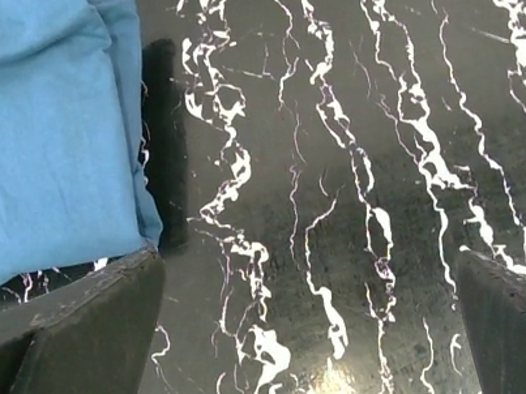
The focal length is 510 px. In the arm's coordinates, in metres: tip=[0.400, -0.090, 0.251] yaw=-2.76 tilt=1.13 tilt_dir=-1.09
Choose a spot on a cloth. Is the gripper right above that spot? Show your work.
Cloth: at (20, 174)
Spot straight below the gripper: (378, 303)
Error right in the image ≈ -0.269 m
Error up in the image ≈ 0.095 m
Image right, in the arm's axes = (cos(yaw), sin(yaw)) = (cos(-2.76), sin(-2.76)) = (-0.928, -0.372)
Image up, in the arm's axes = (-sin(yaw), cos(yaw)) = (0.372, -0.928)
Move = error right × image right + error up × image up = -0.269 × (-0.928, -0.372) + 0.095 × (0.372, -0.928) = (0.285, 0.012) m
Goal = tip + move = (0.400, -0.090) + (0.285, 0.012) = (0.685, -0.078) m
Distance to move = √(0.285² + 0.012²) = 0.285 m
Lined up (within 0.02 m)? 0.285 ≥ 0.02, so no
